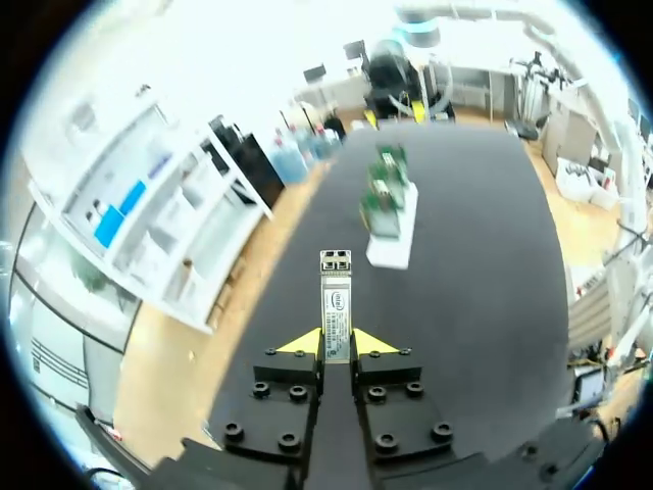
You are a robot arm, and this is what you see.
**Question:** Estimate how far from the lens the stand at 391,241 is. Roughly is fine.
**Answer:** In this image, the depth of the stand at 391,241 is roughly 0.41m.

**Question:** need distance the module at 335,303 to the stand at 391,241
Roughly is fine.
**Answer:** Taking depth into account, the module at 335,303 and the stand at 391,241 are 0.33m apart.

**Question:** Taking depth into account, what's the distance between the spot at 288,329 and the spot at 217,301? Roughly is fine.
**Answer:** The spot at 288,329 and the spot at 217,301 are 1.35m apart.

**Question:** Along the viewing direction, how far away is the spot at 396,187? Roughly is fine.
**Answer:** From where the picture was taken, the spot at 396,187 is about 0.39m away.

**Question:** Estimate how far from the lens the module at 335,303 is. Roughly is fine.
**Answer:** Measured from the camera, the module at 335,303 is 0.10m away.

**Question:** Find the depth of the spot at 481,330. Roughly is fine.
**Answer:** The spot at 481,330 is at a depth of 0.28m.

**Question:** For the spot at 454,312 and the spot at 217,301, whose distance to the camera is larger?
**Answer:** Between the spot at 454,312 and the spot at 217,301, the greater distance from the camera belongs to the spot at 217,301.

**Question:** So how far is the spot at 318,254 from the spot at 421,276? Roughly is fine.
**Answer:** The Euclidean distance from the spot at 318,254 to the spot at 421,276 measures 0.23m.

